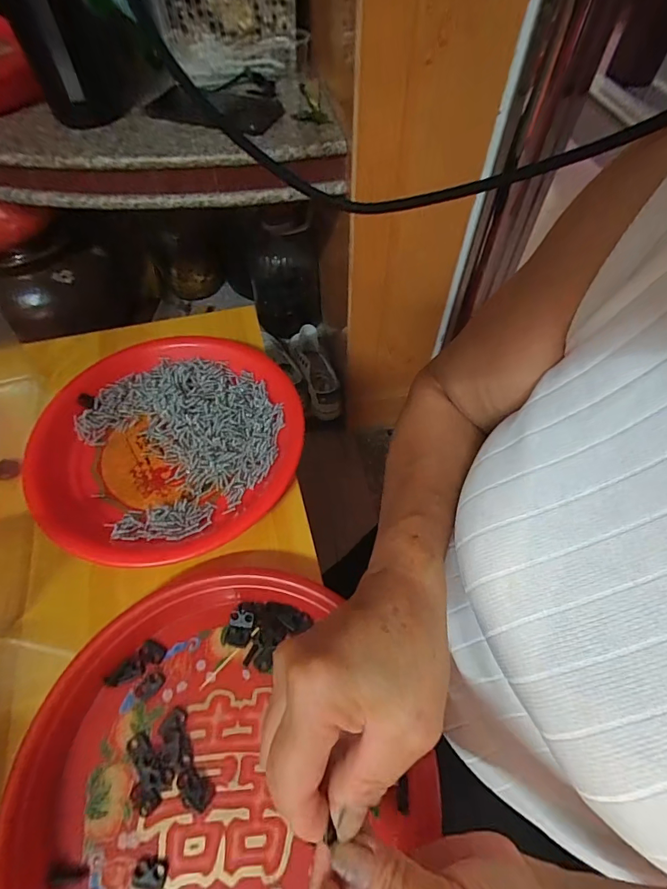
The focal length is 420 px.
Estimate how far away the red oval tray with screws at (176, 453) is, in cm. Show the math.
Edge pixels: (24, 450), (303, 448)
Actual span ~ 24.6 cm
Apparent span = sqrt((303 - 24)**2 + (450 - 448)**2) = 279 px
Distance from the camera = focal length * actual span / apparent span = 420 * 24.6 / 279 = 37.0 cm
